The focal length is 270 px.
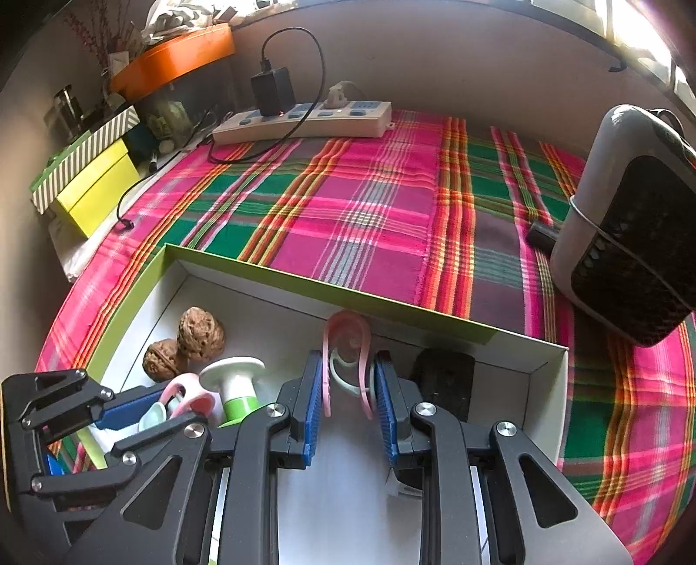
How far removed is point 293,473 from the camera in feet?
0.335

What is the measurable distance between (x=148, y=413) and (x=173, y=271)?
10.3 cm

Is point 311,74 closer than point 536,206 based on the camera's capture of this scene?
No

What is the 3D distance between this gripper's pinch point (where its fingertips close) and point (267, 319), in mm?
54

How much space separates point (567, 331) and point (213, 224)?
28.0 cm

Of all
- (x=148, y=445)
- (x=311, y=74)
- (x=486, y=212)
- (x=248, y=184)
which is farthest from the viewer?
(x=311, y=74)

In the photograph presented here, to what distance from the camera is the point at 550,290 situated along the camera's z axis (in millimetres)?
138

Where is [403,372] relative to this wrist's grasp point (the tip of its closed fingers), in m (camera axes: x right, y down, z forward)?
(0.027, 0.003, -0.006)

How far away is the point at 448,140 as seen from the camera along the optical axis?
0.257 m

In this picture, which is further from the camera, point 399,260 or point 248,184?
point 248,184

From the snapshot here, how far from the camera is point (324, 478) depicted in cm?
10.0

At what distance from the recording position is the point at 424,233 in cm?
17.5

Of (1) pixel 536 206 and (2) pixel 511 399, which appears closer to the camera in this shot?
(2) pixel 511 399

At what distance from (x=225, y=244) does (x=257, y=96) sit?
237mm

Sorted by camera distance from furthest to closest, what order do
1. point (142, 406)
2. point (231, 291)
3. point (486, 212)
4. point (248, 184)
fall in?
point (248, 184)
point (486, 212)
point (231, 291)
point (142, 406)

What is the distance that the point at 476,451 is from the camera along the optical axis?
0.061m

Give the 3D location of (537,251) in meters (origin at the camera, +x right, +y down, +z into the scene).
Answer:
(0.140, -0.029, 0.157)

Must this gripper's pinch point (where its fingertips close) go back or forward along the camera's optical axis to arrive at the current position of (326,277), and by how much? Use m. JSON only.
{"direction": "forward", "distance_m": 0.032}

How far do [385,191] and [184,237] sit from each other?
18.1 centimetres

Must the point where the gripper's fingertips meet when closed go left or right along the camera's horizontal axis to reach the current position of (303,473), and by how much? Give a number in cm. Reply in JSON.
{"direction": "left", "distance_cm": 2.0}

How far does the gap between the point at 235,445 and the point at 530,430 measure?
123 mm

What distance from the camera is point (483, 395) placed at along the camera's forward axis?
110mm

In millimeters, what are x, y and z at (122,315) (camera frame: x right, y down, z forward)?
(-143, 16, 128)

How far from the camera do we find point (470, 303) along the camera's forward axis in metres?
0.142

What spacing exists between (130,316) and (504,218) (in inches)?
10.99

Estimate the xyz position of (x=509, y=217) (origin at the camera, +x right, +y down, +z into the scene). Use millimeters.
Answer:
(129, -58, 177)

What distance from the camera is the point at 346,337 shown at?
124 millimetres
